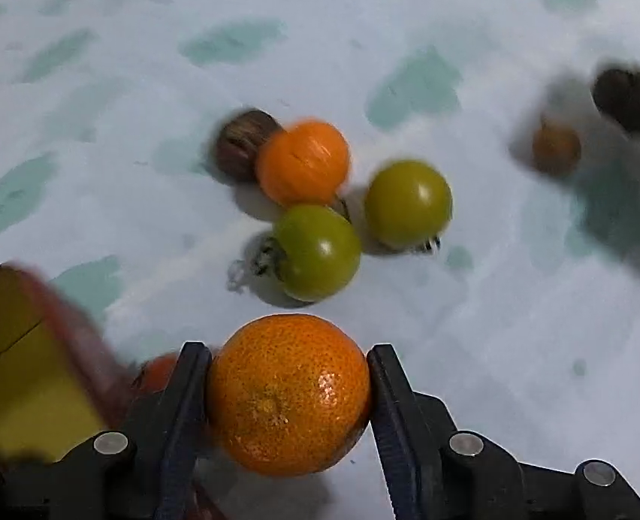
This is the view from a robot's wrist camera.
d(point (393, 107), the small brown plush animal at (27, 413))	Not in frame.
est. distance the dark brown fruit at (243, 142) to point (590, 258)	17.2 cm.
